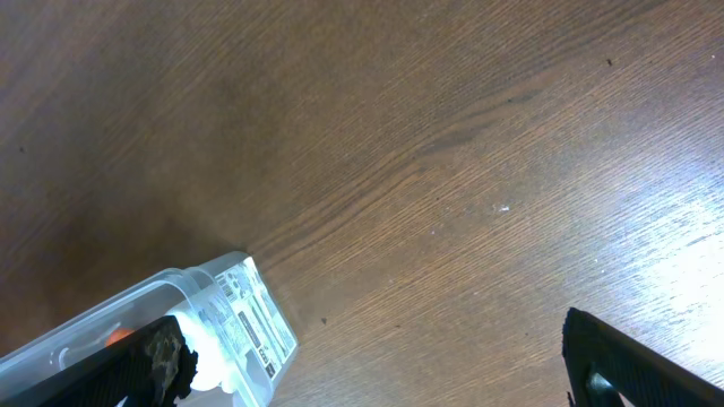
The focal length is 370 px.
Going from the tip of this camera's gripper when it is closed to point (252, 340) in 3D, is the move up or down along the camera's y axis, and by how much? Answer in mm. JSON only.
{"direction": "down", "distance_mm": 72}

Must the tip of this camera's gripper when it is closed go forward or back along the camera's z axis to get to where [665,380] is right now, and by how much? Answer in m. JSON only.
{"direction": "back", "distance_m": 0.034}

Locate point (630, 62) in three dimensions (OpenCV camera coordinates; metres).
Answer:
(0.188, -0.096, 0.251)

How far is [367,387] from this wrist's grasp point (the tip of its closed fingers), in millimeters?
274

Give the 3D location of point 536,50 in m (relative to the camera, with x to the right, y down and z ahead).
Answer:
(0.128, -0.109, 0.262)

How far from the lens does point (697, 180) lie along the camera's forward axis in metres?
0.253

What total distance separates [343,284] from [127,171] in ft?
0.780

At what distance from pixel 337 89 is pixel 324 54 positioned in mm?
30

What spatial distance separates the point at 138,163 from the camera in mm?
351

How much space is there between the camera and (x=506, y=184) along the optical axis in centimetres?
28.1

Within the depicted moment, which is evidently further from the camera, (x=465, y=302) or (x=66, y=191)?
(x=66, y=191)

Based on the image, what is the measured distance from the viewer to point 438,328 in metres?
0.311

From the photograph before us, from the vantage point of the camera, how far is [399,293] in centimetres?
31.3

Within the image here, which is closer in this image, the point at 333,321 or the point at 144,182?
the point at 333,321

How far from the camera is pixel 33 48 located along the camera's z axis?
14.05 inches

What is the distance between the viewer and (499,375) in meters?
0.305

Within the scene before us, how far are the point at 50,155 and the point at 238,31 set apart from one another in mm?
244

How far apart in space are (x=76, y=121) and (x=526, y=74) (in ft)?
1.354

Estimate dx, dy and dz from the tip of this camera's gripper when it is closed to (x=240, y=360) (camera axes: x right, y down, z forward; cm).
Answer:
(-8.5, 7.8, 16.6)

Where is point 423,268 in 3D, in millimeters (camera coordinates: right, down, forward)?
(54, 55, 305)

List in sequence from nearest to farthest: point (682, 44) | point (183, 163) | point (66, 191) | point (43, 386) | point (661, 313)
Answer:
point (43, 386)
point (682, 44)
point (661, 313)
point (183, 163)
point (66, 191)

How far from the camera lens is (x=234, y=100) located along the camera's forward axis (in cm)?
31.9

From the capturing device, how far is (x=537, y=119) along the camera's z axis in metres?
0.269

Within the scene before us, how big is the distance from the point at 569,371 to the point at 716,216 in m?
0.263

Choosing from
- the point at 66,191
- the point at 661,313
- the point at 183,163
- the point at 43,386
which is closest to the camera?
the point at 43,386

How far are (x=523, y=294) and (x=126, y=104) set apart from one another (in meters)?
0.392

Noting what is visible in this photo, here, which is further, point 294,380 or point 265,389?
point 294,380
